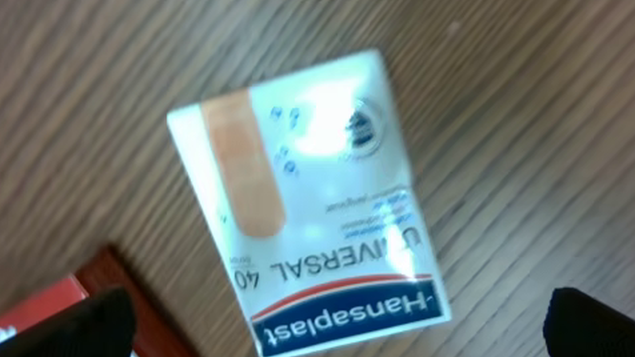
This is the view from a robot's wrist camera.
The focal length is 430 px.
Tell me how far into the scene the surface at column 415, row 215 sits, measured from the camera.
15.6 centimetres
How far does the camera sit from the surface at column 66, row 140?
19.8 centimetres
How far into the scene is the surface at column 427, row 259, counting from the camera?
16.0 centimetres
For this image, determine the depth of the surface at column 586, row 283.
19.8 centimetres
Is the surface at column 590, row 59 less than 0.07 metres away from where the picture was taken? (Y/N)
N
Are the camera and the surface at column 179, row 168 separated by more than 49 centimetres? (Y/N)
N
